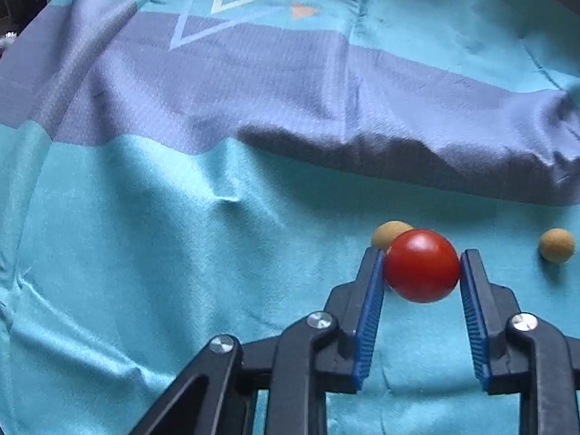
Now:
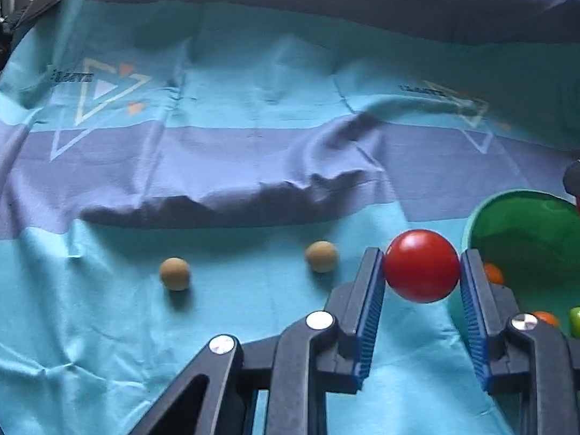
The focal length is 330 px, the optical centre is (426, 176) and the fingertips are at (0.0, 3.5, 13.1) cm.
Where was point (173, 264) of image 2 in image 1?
[399, 229]
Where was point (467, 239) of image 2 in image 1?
out of view
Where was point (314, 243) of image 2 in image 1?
[552, 229]
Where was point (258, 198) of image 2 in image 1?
[505, 165]
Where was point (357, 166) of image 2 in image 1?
out of view
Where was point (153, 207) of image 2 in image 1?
[370, 146]
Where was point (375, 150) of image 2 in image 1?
out of view
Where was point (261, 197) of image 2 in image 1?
[507, 165]
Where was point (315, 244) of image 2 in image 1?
[553, 230]
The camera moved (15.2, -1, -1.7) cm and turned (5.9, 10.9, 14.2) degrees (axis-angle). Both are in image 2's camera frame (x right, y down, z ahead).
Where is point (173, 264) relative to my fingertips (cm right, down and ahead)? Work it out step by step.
Same point in image 1: (399, 229)
Lens distortion: too large to triangulate
Estimated depth ≈ 18.7 cm
Right of the camera ≈ -18.9 cm
Down from the camera ≈ 6.6 cm
Offset = (right, down, depth) - fingertips = (-18.9, 6.6, 18.7) - (0.0, 3.5, 13.1) = (-18.9, 3.1, 5.6) cm
Between the fingers? no
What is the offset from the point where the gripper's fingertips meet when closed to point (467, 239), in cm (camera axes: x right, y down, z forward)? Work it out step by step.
Same point in image 1: out of view, so can't triangulate
Estimated depth ≈ 23.3 cm
Right of the camera = (x - centre x) * depth / focal length = (467 - 426) * 23.3 / 330 = 2.9 cm
Down from the camera = (y - centre y) * depth / focal length = (239 - 176) * 23.3 / 330 = 4.4 cm
Offset = (right, down, depth) - fingertips = (2.9, 4.4, 23.3) - (0.0, 3.5, 13.1) = (2.9, 0.9, 10.2) cm
Between the fingers? no
